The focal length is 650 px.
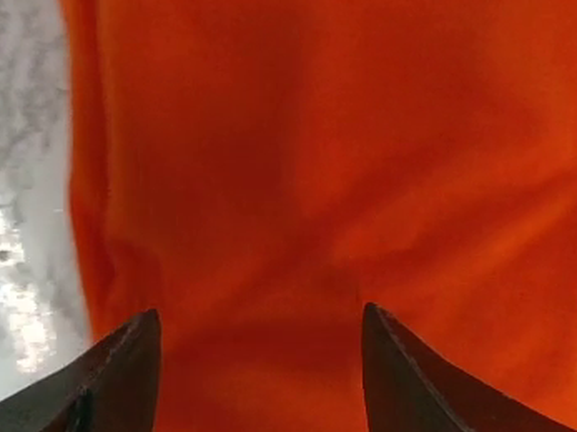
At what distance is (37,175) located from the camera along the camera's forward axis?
0.17 metres

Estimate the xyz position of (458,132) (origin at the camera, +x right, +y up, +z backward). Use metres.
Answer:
(0.039, 0.019, -0.153)

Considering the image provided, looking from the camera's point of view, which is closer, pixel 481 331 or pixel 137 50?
pixel 137 50

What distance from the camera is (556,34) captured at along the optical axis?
152 mm

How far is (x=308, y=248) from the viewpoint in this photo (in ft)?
0.51

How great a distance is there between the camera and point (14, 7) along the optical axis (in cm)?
16.0

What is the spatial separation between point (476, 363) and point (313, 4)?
9.4 cm

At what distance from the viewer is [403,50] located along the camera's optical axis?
5.72 inches

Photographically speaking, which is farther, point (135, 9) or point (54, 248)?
point (54, 248)

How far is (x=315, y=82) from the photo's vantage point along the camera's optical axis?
0.14 metres

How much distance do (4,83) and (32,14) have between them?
0.73 inches

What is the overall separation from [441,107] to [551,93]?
0.03m

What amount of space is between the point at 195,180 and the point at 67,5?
0.156ft

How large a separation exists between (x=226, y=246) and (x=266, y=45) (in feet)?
0.15

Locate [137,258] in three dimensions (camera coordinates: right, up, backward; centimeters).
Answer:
(-3.5, -1.0, -15.0)

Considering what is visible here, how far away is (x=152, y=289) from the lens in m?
0.15

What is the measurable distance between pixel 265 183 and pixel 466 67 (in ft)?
0.17

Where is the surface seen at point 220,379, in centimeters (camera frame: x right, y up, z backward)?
(-1.7, -4.0, -15.8)

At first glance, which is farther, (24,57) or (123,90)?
(24,57)

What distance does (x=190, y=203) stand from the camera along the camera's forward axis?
0.15 m

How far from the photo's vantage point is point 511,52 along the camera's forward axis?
5.88 inches
